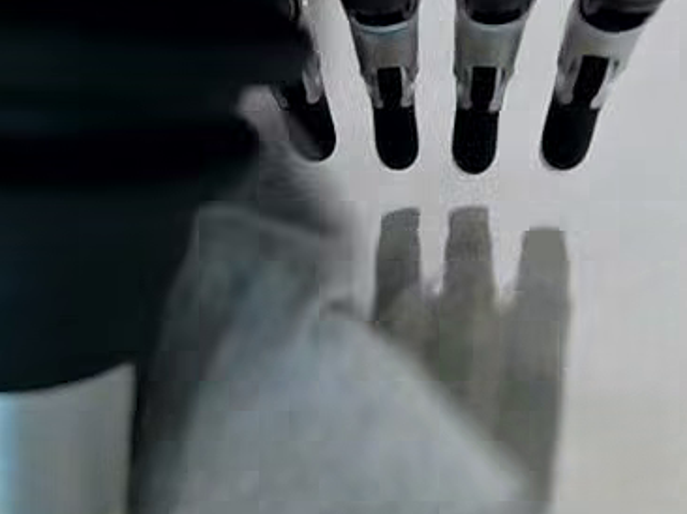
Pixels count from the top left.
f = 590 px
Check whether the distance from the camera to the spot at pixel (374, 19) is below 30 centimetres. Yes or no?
Yes

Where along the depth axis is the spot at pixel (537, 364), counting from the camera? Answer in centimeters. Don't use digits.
Seventeen centimetres

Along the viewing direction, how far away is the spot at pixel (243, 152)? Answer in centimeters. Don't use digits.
Six centimetres

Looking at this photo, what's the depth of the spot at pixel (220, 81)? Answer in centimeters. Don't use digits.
Six centimetres

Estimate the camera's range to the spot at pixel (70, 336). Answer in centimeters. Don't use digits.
Six centimetres

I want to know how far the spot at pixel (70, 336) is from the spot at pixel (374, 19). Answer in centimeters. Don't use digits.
Nine centimetres

